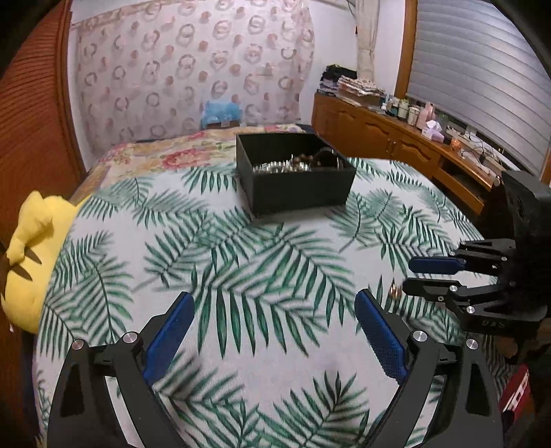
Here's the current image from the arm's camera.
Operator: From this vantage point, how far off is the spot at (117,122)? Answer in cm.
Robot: 136.1 centimeters
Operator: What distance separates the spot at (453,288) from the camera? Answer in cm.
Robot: 12.0 centimeters
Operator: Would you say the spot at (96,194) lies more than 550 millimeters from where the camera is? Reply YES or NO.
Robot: NO
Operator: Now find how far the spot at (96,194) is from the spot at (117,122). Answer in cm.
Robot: 188.7 centimeters
